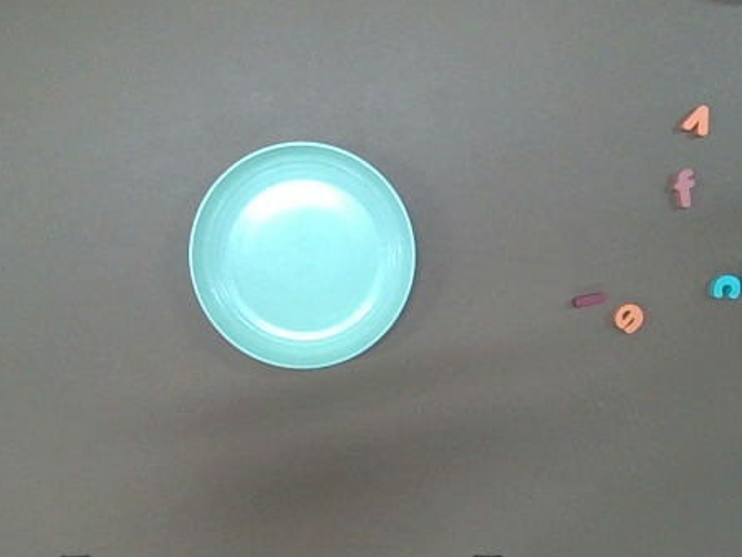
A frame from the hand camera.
What's the minimum gripper opening that fits around the green plate located at x=303, y=244?
Answer: I'd put it at 19.7 cm.
Please report the distance between the lens and the green plate located at x=303, y=244.
Answer: Its depth is about 57.8 cm.
